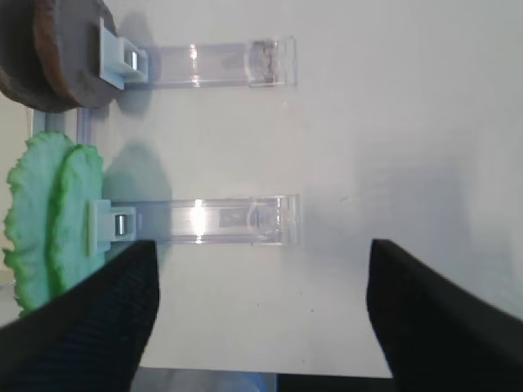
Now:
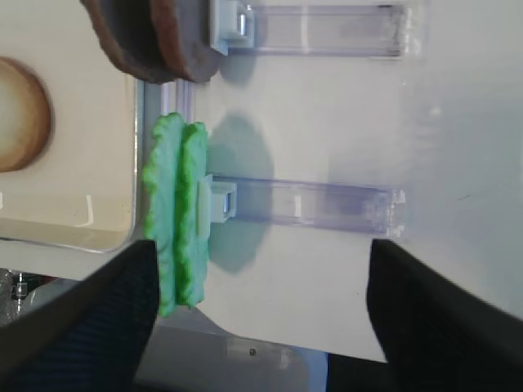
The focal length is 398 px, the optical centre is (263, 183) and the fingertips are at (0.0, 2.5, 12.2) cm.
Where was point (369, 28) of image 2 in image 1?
[247, 61]
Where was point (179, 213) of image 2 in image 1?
[52, 218]
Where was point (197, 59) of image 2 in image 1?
[83, 85]
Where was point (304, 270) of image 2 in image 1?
[205, 287]
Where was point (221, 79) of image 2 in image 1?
[120, 112]
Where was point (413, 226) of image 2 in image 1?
[305, 231]
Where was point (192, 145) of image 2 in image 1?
[75, 161]
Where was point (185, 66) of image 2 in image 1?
[68, 89]
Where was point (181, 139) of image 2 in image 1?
[64, 155]
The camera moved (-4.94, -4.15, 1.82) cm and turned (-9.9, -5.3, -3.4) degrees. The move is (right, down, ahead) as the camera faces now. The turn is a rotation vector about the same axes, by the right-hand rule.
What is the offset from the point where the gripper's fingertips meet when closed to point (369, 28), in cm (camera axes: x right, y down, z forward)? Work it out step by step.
Same point in image 1: (247, 61)
Lens distortion: small
Without the rotation = (247, 61) rotated by (9.9, 5.3, 3.4) degrees = (294, -19)
Parallax in x = 294 − 369 = -75 px
Pixels from centre = 294 − 263 = 31 px
Depth = (focal length × move right − pixels from centre × move ahead) ÷ parallax = (398 × (-4.94) − 31 × 1.82) ÷ (-75) = (-1966.12 − 56.42) ÷ (-75) = -2022.54 ÷ (-75) = 27.0 cm
Right of the camera = (x − centre x) × depth ÷ focal length = (369 − 263) × 27.0 ÷ 398 = 7.2 cm
Down from the camera = (y − centre y) × depth ÷ focal length = (28 − 183) × 27.0 ÷ 398 = -10.5 cm
From the fingertips = (right, down, depth) − fingertips = (7.2, -10.5, 27.0) − (0.0, 2.5, 12.2) = (7.2, -13.0, 14.8) cm
Between the fingers? no
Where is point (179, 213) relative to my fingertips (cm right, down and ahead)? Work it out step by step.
Same point in image 1: (52, 218)
Lens distortion: small
Without the rotation = (52, 218) rotated by (9.9, 5.3, 3.4) degrees = (97, 138)
Parallax in x = 97 − 179 = -82 px
Pixels from centre = 97 − 263 = -166 px
Depth = (focal length × move right − pixels from centre × move ahead) ÷ parallax = (398 × (-4.94) − (-166) × 1.82) ÷ (-82) = (-1966.12 − (-302.12)) ÷ (-82) = -1664 ÷ (-82) = 20.3 cm
Right of the camera = (x − centre x) × depth ÷ focal length = (179 − 263) × 20.3 ÷ 398 = -4.3 cm
Down from the camera = (y − centre y) × depth ÷ focal length = (213 − 183) × 20.3 ÷ 398 = 1.5 cm
From the fingertips = (right, down, depth) − fingertips = (-4.3, 1.5, 20.3) − (0.0, 2.5, 12.2) = (-4.3, -1.0, 8.1) cm
Between the fingers? no
